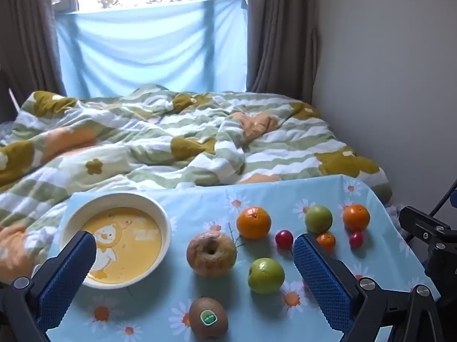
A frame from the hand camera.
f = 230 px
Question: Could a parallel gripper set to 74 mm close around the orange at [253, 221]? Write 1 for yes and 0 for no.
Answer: 1

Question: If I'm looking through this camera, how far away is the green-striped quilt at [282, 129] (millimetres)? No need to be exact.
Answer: 983 mm

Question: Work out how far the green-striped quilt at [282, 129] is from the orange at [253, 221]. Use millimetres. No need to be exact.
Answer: 735 mm

